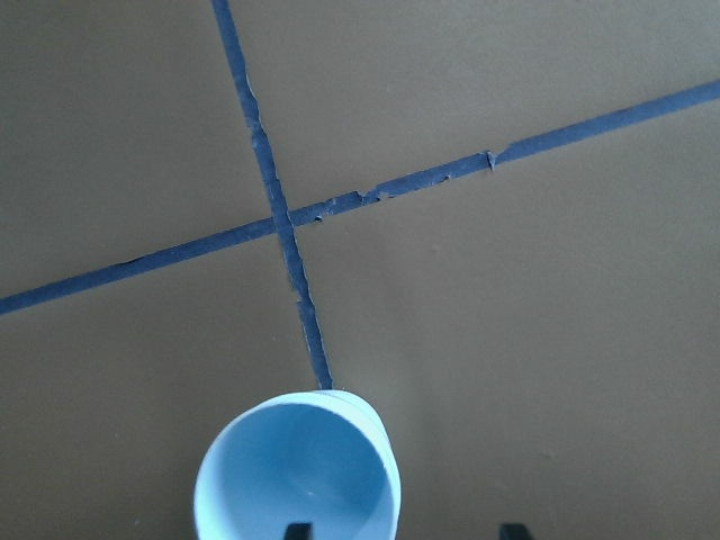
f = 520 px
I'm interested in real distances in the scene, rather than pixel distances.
The straight-line distance between the point at <394, 351> and the point at <330, 201> is 10 centimetres.
Measured from the camera, the point at <430, 478> is 30 centimetres away.
Relative to the camera, the point at <480, 79> sits at a depth of 31 centimetres.
